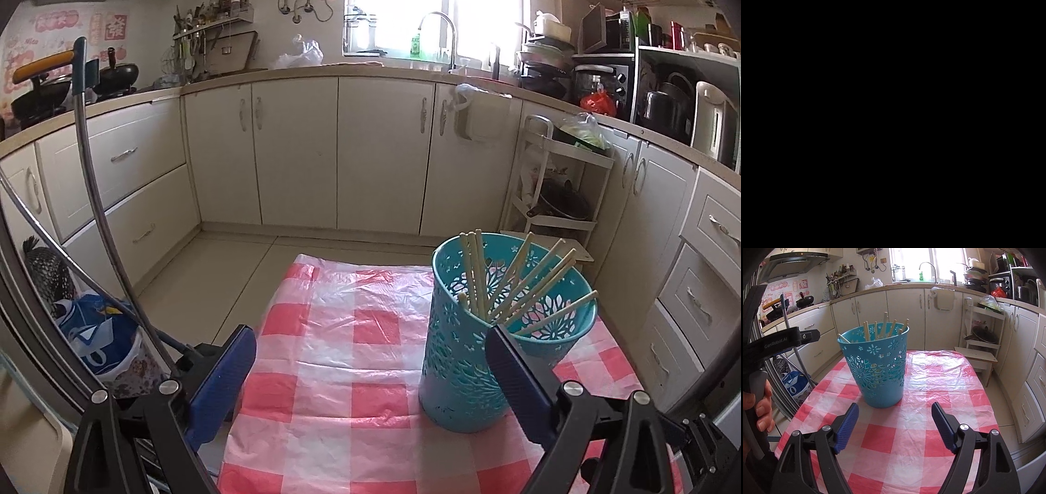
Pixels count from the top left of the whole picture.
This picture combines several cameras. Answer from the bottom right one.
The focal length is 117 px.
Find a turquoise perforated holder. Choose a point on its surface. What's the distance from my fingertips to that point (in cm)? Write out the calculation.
Where the fingertips would meet: pixel (896, 407), depth: about 12.9 cm
Turquoise perforated holder: pixel (875, 365), depth: about 18.1 cm
Forward = object depth - fingertip depth = 18.1 - 12.9 = 5.2 cm
Right of the fingertips: about -3.2 cm
Down from the fingertips: about -5.1 cm
Straight-line distance = sqrt(forward^2 + right^2 + down^2) = sqrt(5.2^2 + (-3.2)^2 + (-5.1)^2) = 8.0 cm
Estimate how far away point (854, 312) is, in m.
1.136
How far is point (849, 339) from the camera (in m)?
0.225
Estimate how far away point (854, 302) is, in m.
1.065
